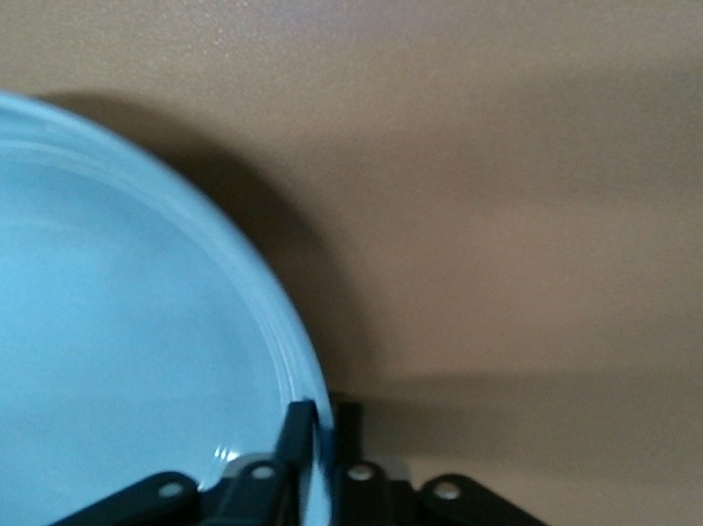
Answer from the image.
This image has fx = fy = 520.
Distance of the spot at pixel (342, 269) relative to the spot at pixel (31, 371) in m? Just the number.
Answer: 0.117
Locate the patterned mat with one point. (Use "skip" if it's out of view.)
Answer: skip
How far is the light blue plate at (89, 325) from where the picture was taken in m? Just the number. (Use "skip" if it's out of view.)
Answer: 0.171
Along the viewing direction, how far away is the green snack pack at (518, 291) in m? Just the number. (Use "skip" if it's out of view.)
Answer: skip
